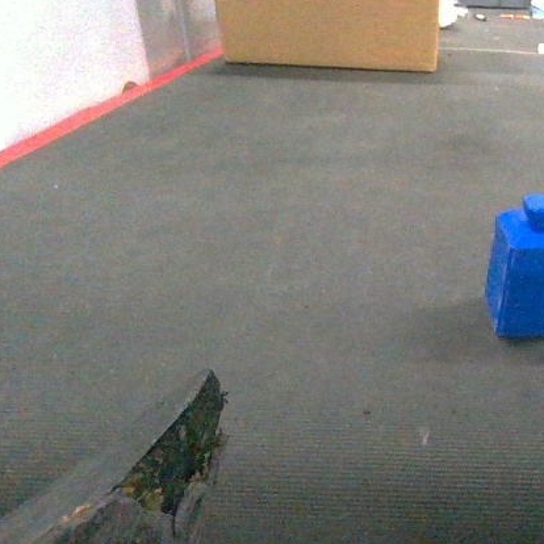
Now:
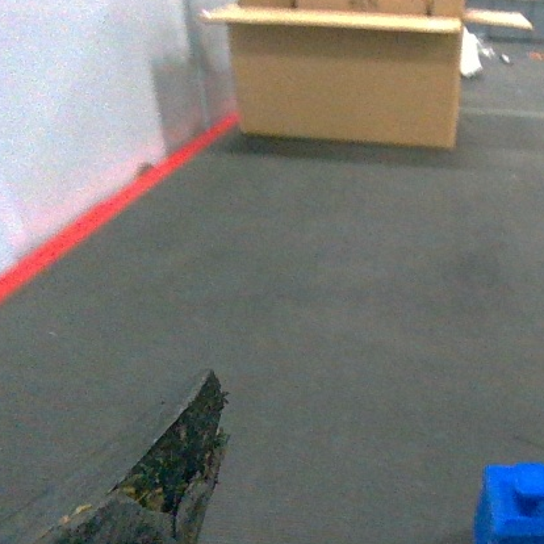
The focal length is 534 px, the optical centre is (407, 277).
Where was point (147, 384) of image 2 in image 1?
[156, 217]
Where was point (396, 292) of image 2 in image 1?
[392, 158]
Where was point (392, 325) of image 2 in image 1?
[391, 178]
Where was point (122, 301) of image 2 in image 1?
[122, 167]
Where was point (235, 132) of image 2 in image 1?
[218, 61]
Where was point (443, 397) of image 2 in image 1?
[446, 219]
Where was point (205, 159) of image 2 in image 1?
[190, 78]
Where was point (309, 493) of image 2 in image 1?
[326, 278]
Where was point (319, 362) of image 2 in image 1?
[324, 200]
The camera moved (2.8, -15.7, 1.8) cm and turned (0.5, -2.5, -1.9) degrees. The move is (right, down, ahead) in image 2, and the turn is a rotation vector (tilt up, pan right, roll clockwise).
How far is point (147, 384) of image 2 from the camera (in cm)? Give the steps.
In image 1: (156, 217)
Lens distortion: small
With the camera's turn undone = (156, 217) rotated by (-0.5, 2.5, 1.9) degrees = (186, 215)
Parallax in y = 215 - 384 = -169 px
Pixels from centre = 215 - 277 = -62 px
Depth = (focal length · move down - pixels from centre · move ahead) / parallax = (534 · (-15.7) - (-62) · 1.8) / (-169) = (-8383.8 - (-111.6)) / (-169) = -8272.2 / (-169) = 48.9 cm
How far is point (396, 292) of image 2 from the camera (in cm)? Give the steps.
In image 1: (392, 158)
Lens distortion: small
With the camera's turn undone = (392, 158) rotated by (-0.5, 2.5, 1.9) degrees = (419, 163)
Parallax in y = 163 - 292 = -129 px
Pixels from centre = 163 - 277 = -114 px
Depth = (focal length · move down - pixels from centre · move ahead) / parallax = (534 · (-15.7) - (-114) · 1.8) / (-129) = (-8383.8 - (-205.2)) / (-129) = -8178.6 / (-129) = 63.4 cm
